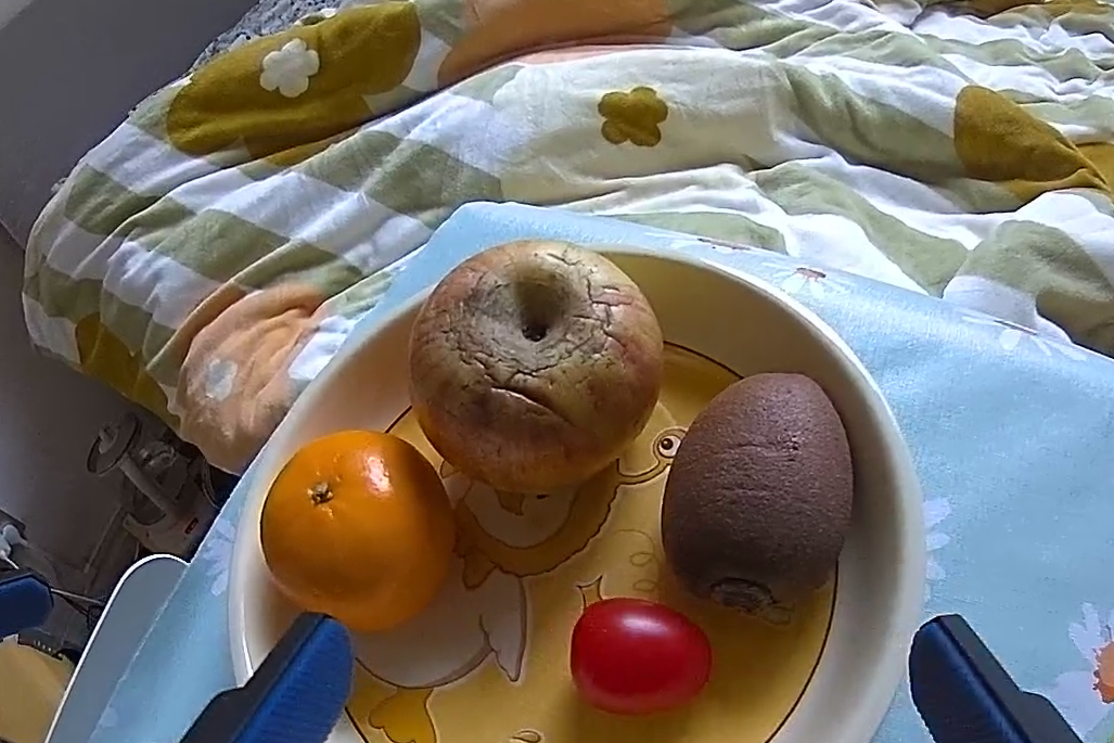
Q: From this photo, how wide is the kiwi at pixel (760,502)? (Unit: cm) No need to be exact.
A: 5 cm
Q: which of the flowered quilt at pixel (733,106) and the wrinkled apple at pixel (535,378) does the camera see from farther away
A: the flowered quilt
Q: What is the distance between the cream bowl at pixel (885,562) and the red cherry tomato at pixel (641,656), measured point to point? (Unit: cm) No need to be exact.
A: 6 cm
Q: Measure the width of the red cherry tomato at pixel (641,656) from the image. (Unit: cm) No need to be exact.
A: 4 cm
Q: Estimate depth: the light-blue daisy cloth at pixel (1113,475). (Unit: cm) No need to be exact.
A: 18 cm
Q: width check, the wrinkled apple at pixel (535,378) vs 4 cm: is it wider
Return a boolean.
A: true
